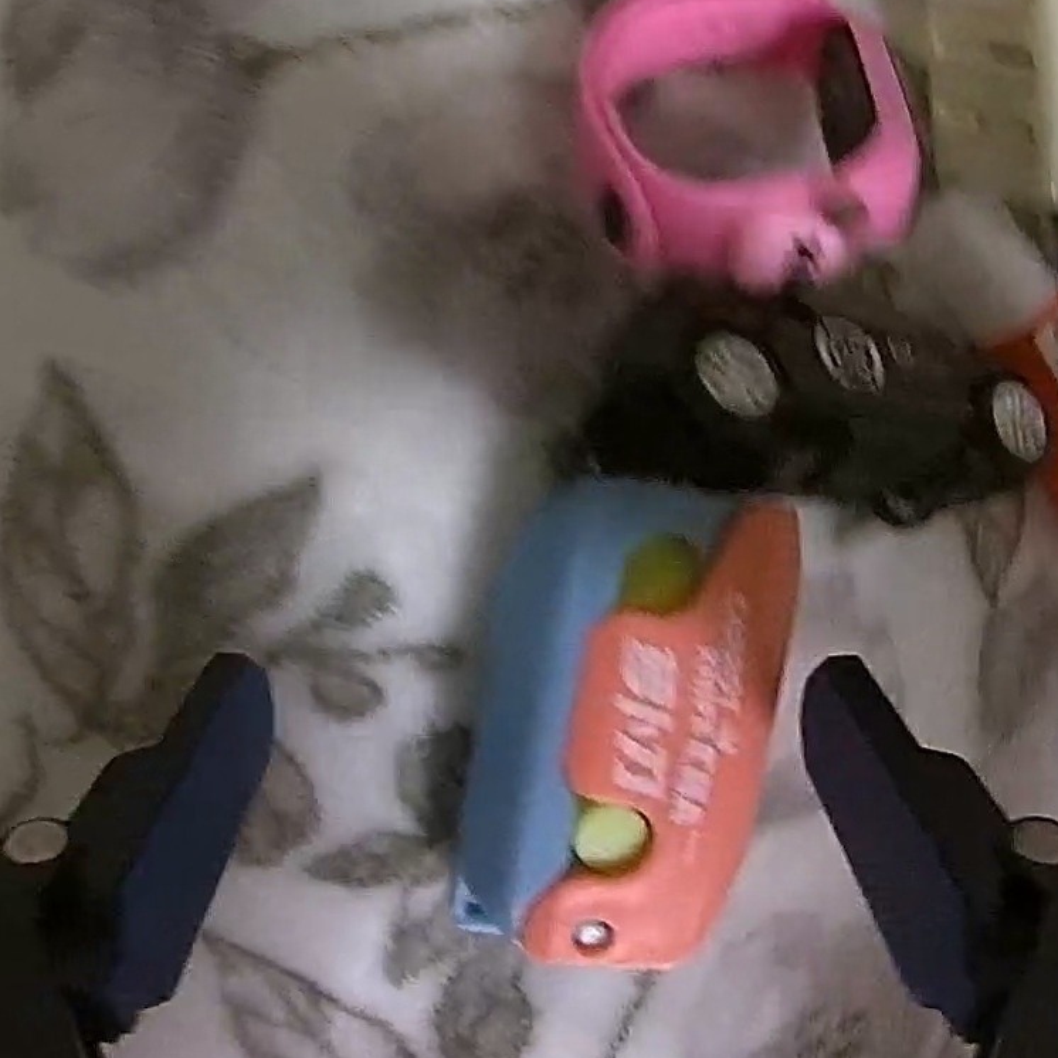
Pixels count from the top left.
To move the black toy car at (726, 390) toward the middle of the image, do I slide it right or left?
Left.

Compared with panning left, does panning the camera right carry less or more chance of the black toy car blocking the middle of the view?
More.

